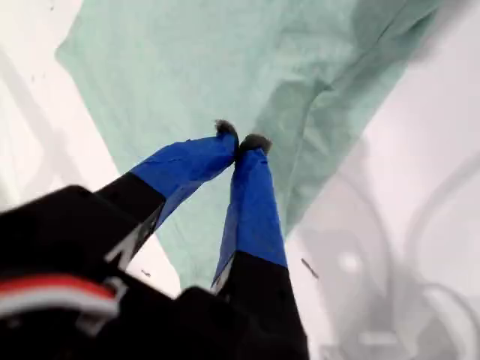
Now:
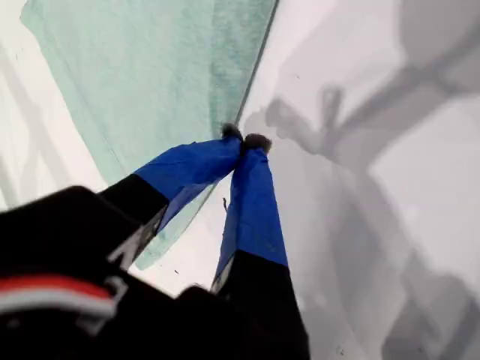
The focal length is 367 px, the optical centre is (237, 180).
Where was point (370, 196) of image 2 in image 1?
[411, 282]
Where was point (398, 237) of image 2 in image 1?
[424, 310]
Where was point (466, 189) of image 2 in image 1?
[477, 293]
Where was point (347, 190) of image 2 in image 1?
[394, 274]
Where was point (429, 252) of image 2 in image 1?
[443, 323]
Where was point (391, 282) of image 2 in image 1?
[412, 336]
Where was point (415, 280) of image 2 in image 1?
[430, 338]
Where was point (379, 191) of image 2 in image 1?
[417, 280]
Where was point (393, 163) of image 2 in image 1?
[432, 266]
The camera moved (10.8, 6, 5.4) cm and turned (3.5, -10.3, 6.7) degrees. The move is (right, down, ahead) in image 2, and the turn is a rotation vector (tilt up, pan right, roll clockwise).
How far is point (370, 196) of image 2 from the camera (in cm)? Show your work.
In image 1: (411, 282)
Lens distortion: small
Corrected for the turn = (411, 282) rotated by (-3.5, 10.3, -6.7) degrees = (519, 292)
Parallax in x = 519 − 370 = 149 px
Pixels from centre = 519 − 237 = 282 px
Depth = (focal length × move right − pixels from centre × move ahead) ÷ parallax = (367 × 10.8 − 282 × 5.4) ÷ 149 = (3963.6 − 1522.8) ÷ 149 = 2440.8 ÷ 149 = 16.4 cm
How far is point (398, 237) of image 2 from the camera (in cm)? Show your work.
In image 1: (424, 310)
Lens distortion: small
Corrected for the turn = (424, 310) rotated by (-3.5, 10.3, -6.7) degrees = (541, 324)
Parallax in x = 541 − 398 = 143 px
Pixels from centre = 541 − 237 = 304 px
Depth = (focal length × move right − pixels from centre × move ahead) ÷ parallax = (367 × 10.8 − 304 × 5.4) ÷ 143 = (3963.6 − 1641.6) ÷ 143 = 2322 ÷ 143 = 16.2 cm
